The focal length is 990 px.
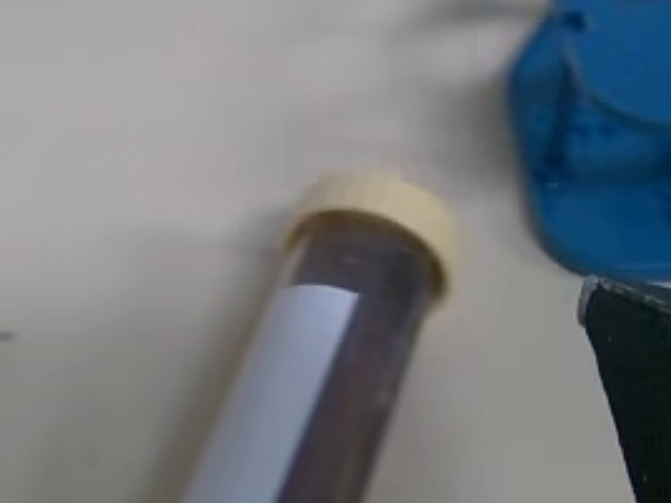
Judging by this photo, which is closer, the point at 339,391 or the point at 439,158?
the point at 339,391

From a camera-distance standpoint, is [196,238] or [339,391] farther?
[196,238]

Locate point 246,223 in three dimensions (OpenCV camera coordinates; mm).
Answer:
(-20, -6, 220)

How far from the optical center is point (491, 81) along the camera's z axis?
0.254 meters

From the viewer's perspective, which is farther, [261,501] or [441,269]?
[441,269]

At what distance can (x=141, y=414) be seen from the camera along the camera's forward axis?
0.615 feet

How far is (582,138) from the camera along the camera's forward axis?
23.3cm

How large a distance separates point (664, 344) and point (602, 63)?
12.0 cm

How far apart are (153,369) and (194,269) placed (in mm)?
27

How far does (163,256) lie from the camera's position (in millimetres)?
213

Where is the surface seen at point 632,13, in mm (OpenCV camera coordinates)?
(59, -48, 211)

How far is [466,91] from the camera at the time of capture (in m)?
0.251

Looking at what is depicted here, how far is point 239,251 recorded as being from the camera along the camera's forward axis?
0.215 meters

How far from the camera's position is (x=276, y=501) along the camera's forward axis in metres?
0.154

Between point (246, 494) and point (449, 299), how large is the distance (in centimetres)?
7.0

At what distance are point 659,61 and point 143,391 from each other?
118 millimetres

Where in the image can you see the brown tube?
[279, 496]

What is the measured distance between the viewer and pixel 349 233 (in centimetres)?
19.7
